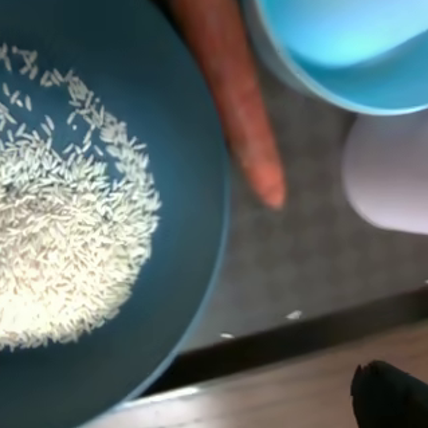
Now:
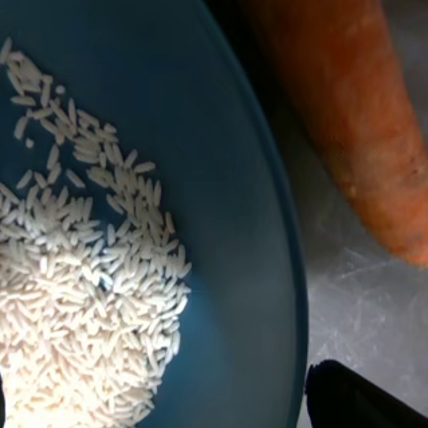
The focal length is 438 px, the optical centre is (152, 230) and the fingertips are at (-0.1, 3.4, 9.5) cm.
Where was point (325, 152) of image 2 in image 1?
[231, 143]
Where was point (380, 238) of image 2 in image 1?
[257, 188]
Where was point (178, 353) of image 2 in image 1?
[149, 257]
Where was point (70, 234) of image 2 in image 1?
[91, 182]
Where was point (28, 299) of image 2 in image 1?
[63, 220]
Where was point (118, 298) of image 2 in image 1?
[115, 224]
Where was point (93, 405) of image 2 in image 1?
[93, 293]
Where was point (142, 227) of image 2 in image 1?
[134, 181]
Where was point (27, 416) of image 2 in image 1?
[53, 297]
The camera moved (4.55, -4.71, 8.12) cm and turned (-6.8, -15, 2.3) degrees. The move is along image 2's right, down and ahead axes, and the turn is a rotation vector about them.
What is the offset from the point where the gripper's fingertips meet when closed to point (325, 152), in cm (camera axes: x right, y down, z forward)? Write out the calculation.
Same point in image 1: (231, 143)
Lens distortion: small
With the camera's turn undone = (231, 143) rotated by (6.8, 15, -2.3) degrees = (358, 71)
Shift in y = 71 - 152 = -81 px
Pixels from centre = 71 - 230 = -159 px
Depth = (focal length * move down - pixels from centre * move ahead) / shift = (438 * (-4.71) - (-159) * 8.12) / (-81) = (-2062.98 - (-1291.08)) / (-81) = -771.9 / (-81) = 9.5 cm
Right of the camera = (x - centre x) * depth / focal length = (325 - 152) * 9.5 / 438 = 3.8 cm
Down from the camera = (y - centre y) * depth / focal length = (152 - 230) * 9.5 / 438 = -1.7 cm
From the fingertips = (right, down, depth) - fingertips = (3.8, -1.7, 9.5) - (-0.1, 3.4, 9.5) = (3.9, -5.1, 0.0) cm
Would the fingertips close on that exact spot? no
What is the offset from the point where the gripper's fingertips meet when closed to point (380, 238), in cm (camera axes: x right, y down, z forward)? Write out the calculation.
Same point in image 1: (257, 188)
Lens distortion: small
With the camera's turn undone = (257, 188) rotated by (6.8, 15, -2.3) degrees = (390, 120)
Shift in y = 120 - 238 = -118 px
Pixels from centre = 120 - 230 = -110 px
Depth = (focal length * move down - pixels from centre * move ahead) / shift = (438 * (-4.71) - (-110) * 8.12) / (-118) = (-2062.98 - (-893.2)) / (-118) = -1169.78 / (-118) = 9.9 cm
Right of the camera = (x - centre x) * depth / focal length = (380 - 152) * 9.9 / 438 = 5.2 cm
Down from the camera = (y - centre y) * depth / focal length = (238 - 230) * 9.9 / 438 = 0.2 cm
From the fingertips = (right, down, depth) - fingertips = (5.2, 0.2, 9.9) - (-0.1, 3.4, 9.5) = (5.3, -3.2, 0.4) cm
Would the fingertips close on that exact spot? no
